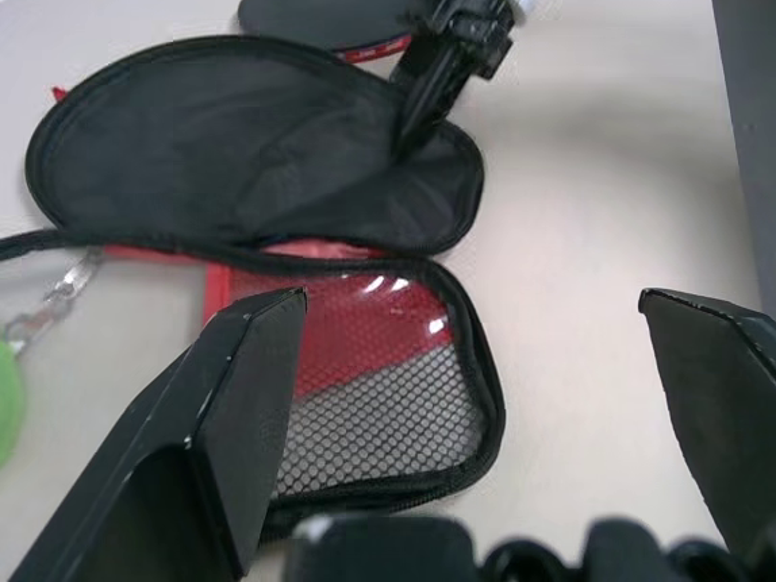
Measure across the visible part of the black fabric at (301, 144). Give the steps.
True size ≈ 26.6 cm
Edges: (40, 125), (478, 158)
Apparent size = √((478 − 40)² + (158 − 125)²) = 439 px
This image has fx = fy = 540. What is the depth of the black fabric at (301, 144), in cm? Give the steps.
Depth = focal length × true size ÷ apparent size = 540 × 26.6 ÷ 439 = 32.7 cm
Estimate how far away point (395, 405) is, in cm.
22.5
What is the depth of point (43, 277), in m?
0.265
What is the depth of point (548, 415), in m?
0.224
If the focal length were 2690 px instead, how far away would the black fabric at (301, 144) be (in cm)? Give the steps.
Depth = focal length × true size ÷ apparent size = 2690 × 26.6 ÷ 439 = 163.0 cm
